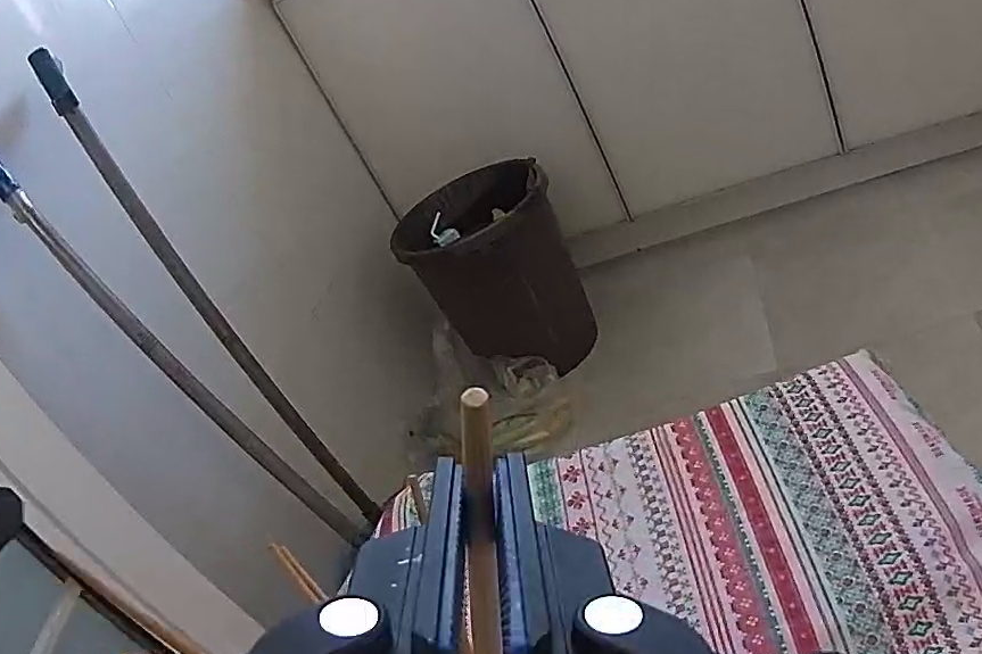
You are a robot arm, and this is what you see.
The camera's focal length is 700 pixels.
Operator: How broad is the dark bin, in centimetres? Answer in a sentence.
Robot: The breadth of the dark bin is about 21.3 cm.
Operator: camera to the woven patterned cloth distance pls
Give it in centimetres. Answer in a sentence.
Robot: The woven patterned cloth is at a depth of 42.2 cm.
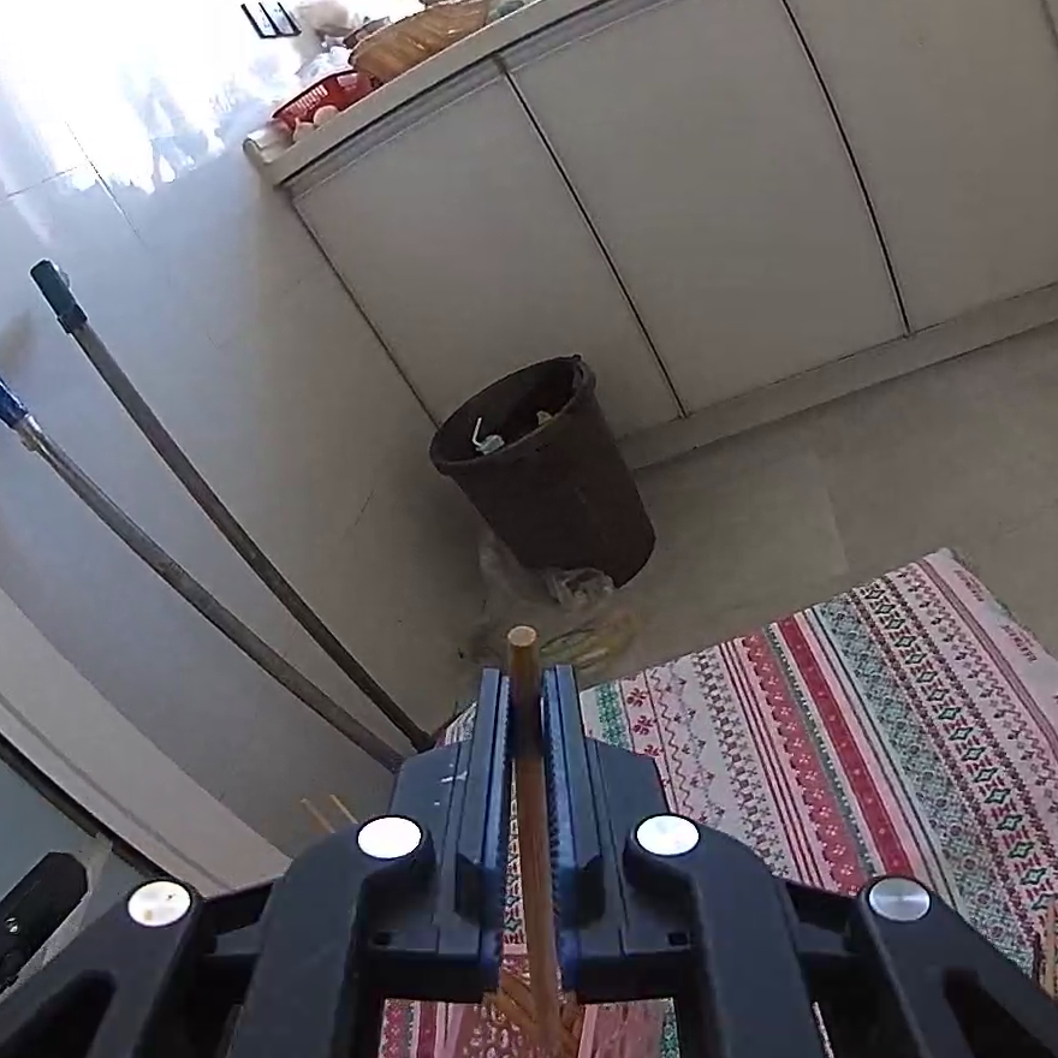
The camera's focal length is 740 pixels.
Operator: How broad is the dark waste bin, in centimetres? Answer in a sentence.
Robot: The breadth of the dark waste bin is about 21.6 cm.
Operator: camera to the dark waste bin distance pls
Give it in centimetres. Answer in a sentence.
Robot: The dark waste bin is at a depth of 98.9 cm.
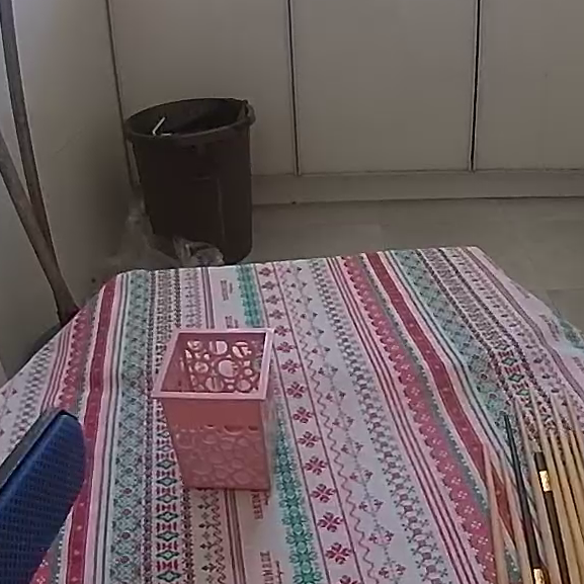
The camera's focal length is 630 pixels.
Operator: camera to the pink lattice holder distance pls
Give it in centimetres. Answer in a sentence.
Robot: The pink lattice holder is at a depth of 41.0 cm.
